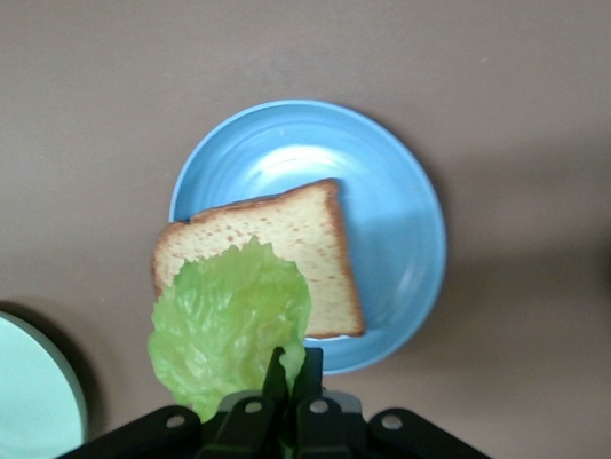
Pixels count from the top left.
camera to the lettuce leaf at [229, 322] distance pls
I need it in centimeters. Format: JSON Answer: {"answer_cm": 15.6}
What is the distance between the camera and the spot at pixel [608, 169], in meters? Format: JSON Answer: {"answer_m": 0.271}
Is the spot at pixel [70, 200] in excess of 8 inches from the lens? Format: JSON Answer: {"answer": true}
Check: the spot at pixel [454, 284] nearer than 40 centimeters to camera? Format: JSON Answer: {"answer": true}
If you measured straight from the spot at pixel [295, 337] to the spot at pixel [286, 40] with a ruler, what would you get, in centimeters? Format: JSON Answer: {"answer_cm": 22.9}
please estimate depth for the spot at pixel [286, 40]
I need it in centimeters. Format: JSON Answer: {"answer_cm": 30.8}
